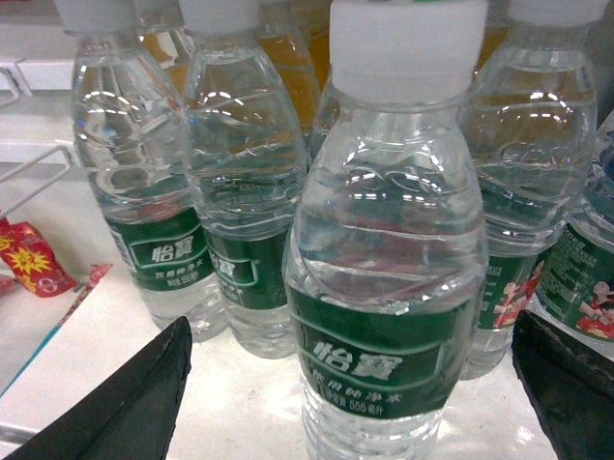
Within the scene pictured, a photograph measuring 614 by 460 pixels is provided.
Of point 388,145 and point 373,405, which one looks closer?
point 388,145

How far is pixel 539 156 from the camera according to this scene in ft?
0.52

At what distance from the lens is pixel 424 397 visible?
109mm

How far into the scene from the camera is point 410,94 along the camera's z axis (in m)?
0.07

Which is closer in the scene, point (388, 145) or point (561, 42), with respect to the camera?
point (388, 145)

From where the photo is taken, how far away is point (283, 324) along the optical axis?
246 millimetres

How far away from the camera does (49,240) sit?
2.139ft

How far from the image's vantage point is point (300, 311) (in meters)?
0.11

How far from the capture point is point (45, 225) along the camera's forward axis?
639mm

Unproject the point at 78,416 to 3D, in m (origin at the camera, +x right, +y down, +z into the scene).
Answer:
(-0.039, 0.032, 0.066)

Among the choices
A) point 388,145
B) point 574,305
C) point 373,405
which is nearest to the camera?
point 388,145

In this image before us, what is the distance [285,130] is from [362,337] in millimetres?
114

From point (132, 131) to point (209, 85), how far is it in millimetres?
54

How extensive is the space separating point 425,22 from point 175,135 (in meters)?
0.16

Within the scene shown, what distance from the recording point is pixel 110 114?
0.626ft

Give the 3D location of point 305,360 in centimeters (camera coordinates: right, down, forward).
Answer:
(-0.1, 4.1, 11.8)

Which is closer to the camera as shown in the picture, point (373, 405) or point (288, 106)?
point (373, 405)

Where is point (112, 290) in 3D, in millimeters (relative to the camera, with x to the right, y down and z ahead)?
(-172, 54, 341)

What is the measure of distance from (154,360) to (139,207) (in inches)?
5.95

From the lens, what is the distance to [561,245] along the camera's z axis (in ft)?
0.65

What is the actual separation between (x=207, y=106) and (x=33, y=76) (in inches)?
15.64

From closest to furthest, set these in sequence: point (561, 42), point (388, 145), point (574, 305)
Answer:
1. point (388, 145)
2. point (561, 42)
3. point (574, 305)

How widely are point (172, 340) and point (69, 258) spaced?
70.4 centimetres
